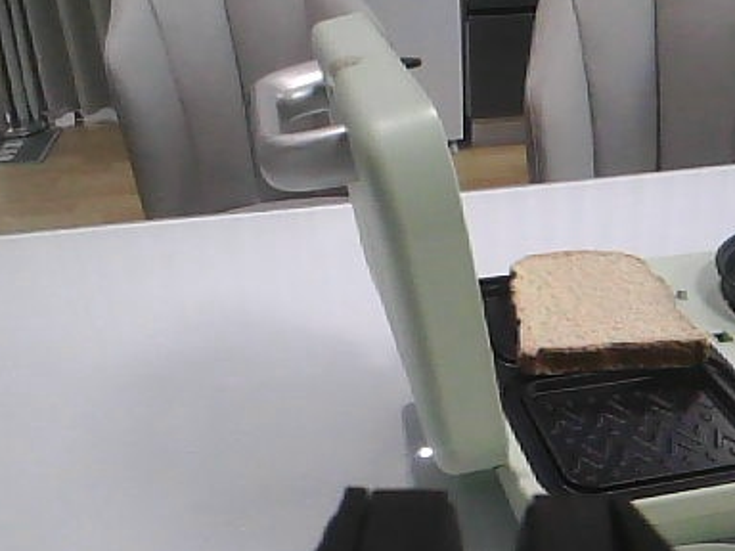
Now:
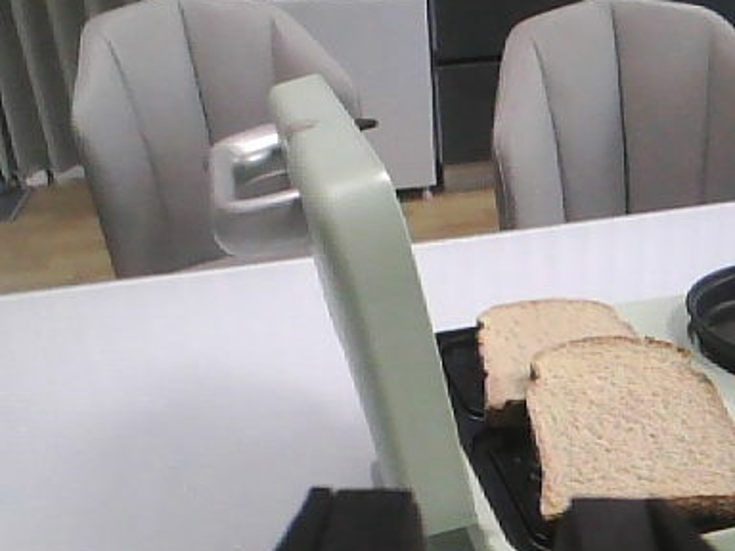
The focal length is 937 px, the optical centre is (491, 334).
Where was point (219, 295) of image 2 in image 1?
[251, 238]
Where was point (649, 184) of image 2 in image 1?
[681, 141]
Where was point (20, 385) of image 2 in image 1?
[57, 319]
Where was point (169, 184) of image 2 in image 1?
[199, 128]
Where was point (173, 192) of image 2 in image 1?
[203, 135]
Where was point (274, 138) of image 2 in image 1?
[318, 75]
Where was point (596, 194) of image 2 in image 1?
[627, 149]
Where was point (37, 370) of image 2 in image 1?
[74, 305]
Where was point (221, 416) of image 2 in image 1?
[254, 355]
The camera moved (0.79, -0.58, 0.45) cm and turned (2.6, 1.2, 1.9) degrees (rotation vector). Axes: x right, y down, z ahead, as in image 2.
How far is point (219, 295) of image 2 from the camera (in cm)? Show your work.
Same point in image 1: (251, 238)
Lens distortion: small
With the camera's turn undone = (251, 238) rotated by (-2.6, -1.2, -1.9) degrees = (228, 289)
Parallax in x = 228 − 219 = 9 px, too small to triangulate
Depth ≈ 85.2 cm
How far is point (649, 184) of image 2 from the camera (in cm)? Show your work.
Same point in image 1: (681, 141)
Lens distortion: small
With the camera's turn undone = (681, 141) rotated by (-2.6, -1.2, -1.9) degrees = (653, 180)
Parallax in x = 653 − 649 = 4 px, too small to triangulate
Depth ≈ 150.1 cm
